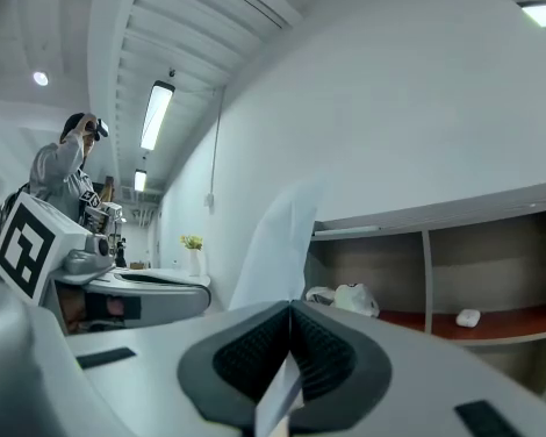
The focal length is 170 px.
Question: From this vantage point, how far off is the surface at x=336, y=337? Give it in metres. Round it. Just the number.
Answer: 0.06

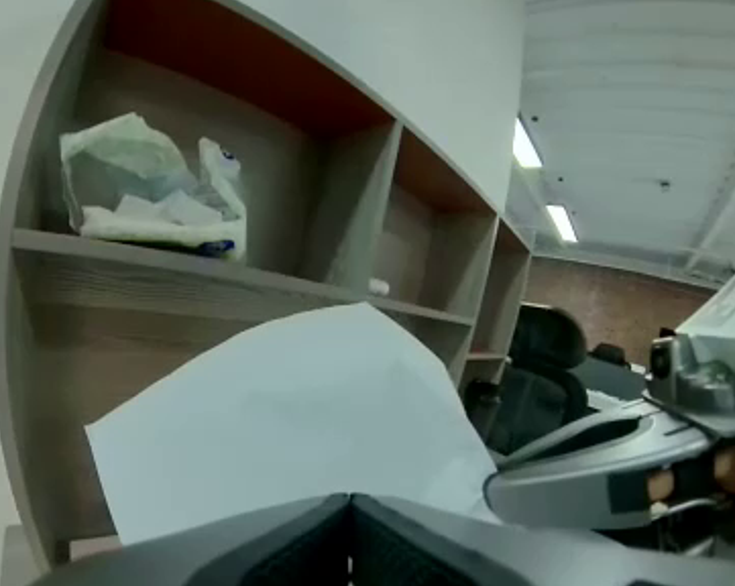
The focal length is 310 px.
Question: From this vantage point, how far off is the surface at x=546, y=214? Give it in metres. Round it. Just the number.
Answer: 4.08

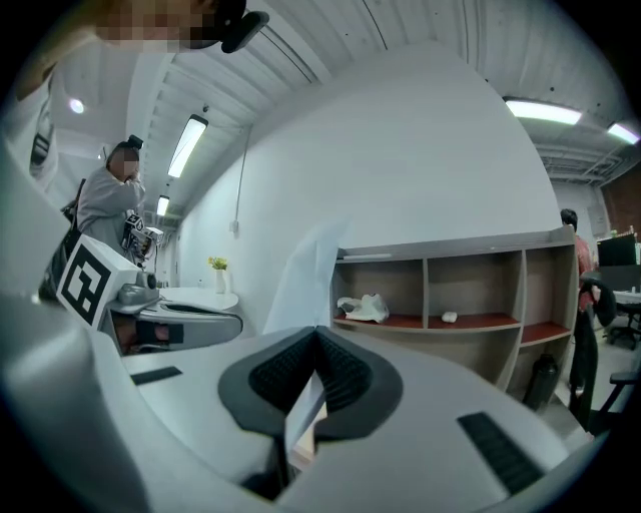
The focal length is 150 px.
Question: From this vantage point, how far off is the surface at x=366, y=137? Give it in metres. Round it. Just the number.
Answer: 0.62

